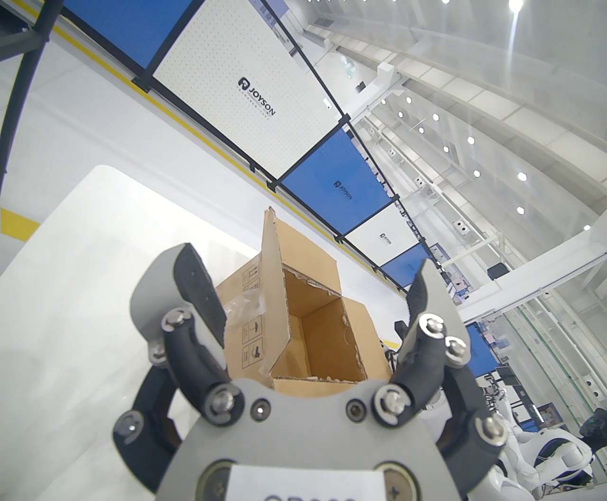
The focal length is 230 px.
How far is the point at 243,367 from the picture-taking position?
0.346 meters

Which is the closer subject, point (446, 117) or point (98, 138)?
point (98, 138)

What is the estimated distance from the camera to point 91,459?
23.2 cm

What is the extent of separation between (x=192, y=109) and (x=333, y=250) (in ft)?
7.378

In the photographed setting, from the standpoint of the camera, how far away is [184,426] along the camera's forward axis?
327 mm

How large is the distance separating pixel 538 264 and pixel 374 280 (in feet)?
13.101

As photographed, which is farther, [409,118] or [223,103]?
[409,118]

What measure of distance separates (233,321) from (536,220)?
716.3cm

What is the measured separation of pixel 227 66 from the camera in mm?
1790

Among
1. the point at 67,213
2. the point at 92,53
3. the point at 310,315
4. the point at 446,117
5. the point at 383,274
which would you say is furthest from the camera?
the point at 446,117

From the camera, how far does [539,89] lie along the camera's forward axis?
3.467 meters

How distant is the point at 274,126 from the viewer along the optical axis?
7.234 feet

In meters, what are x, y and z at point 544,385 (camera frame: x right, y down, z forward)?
(6.039, 3.452, 5.182)

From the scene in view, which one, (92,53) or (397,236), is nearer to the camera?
(92,53)

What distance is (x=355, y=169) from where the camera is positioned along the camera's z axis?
2729mm

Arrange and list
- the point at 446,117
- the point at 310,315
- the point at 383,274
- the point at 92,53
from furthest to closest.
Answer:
the point at 446,117, the point at 383,274, the point at 92,53, the point at 310,315

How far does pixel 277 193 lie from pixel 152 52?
1637 millimetres

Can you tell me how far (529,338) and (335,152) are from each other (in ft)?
24.590

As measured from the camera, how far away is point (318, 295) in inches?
24.08

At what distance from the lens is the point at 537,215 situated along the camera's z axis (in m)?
4.889

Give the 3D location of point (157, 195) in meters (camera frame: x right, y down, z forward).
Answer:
(-0.364, -0.134, 0.532)

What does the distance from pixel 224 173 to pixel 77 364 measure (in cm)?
203.5

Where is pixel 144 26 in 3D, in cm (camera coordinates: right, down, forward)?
(-120.5, -164.4, 150.1)
